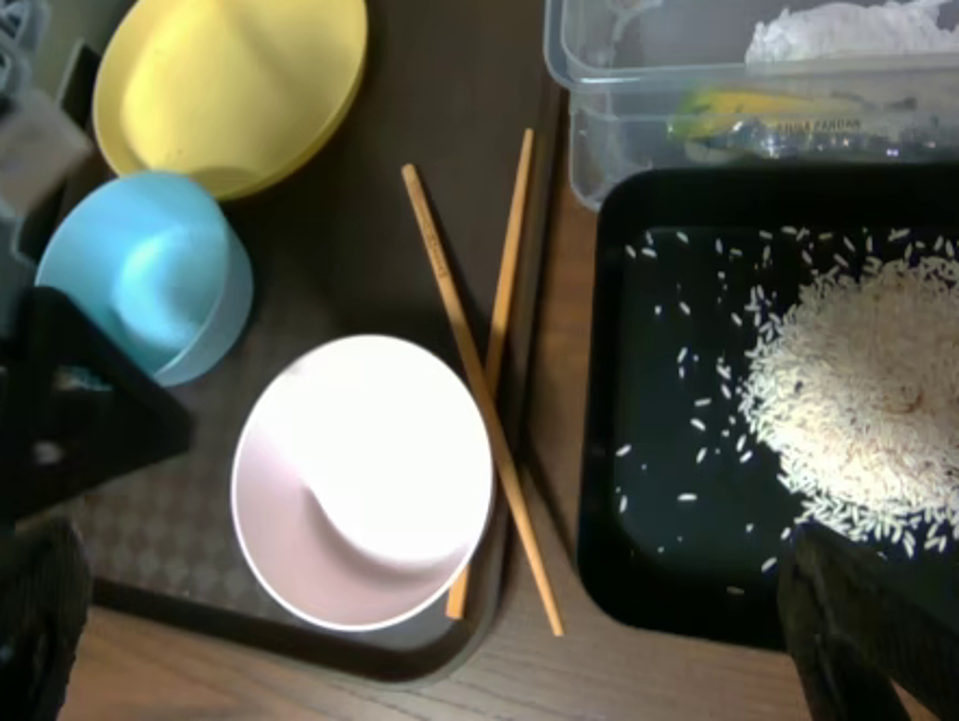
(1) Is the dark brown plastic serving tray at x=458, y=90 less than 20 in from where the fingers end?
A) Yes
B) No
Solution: A)
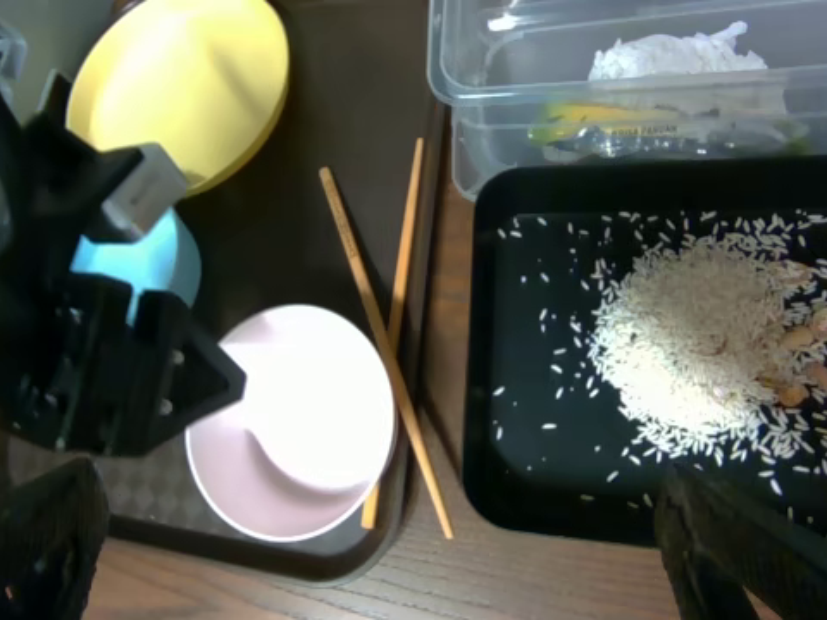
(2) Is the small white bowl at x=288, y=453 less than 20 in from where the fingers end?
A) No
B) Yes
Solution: B)
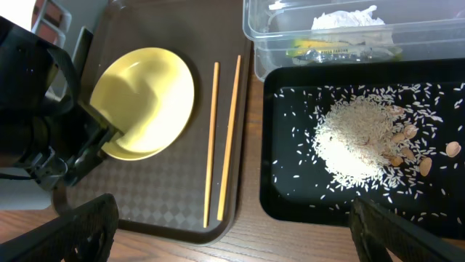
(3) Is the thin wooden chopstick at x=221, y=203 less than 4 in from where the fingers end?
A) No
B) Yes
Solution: A)
